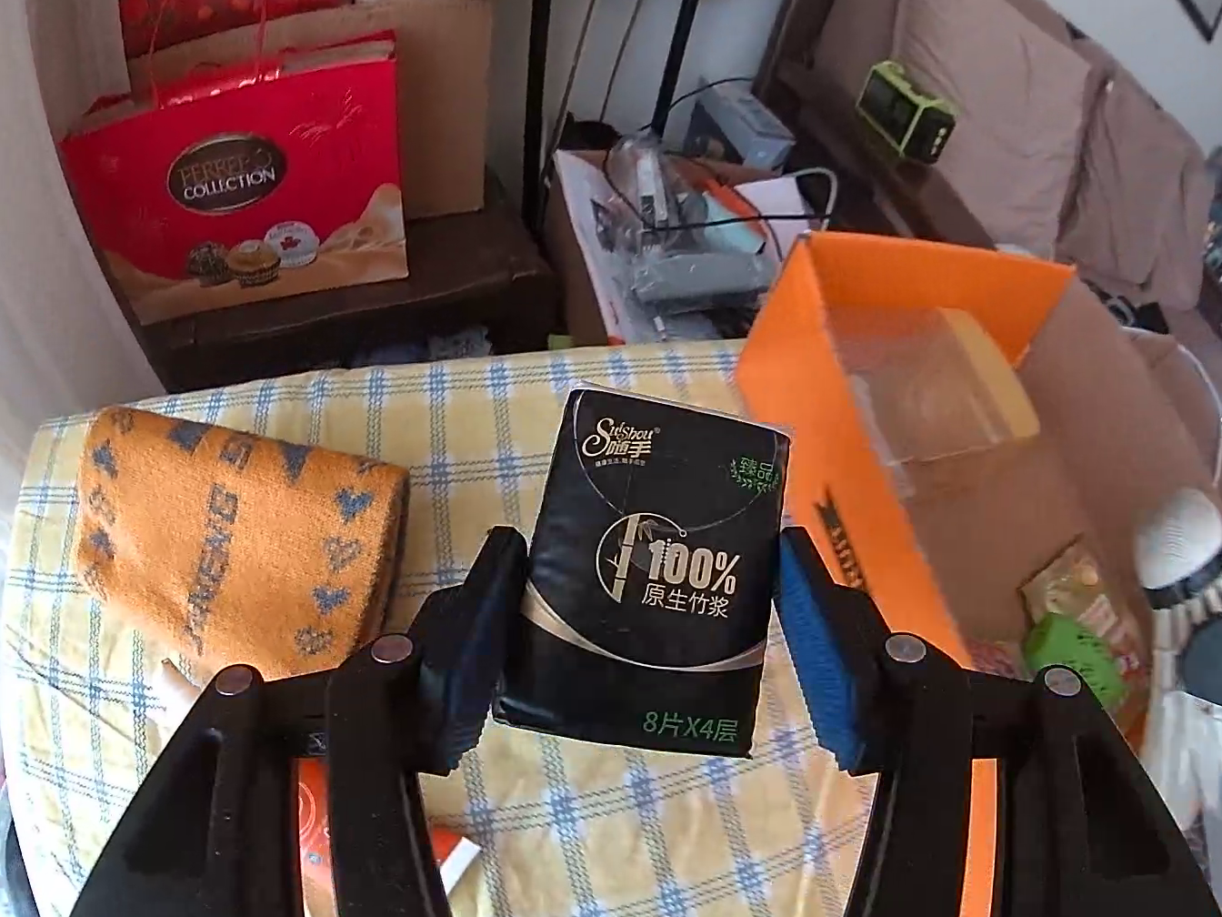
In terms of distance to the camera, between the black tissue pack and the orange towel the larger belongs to the orange towel.
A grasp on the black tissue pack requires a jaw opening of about 5 cm.
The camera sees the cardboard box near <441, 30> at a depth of 42 cm.
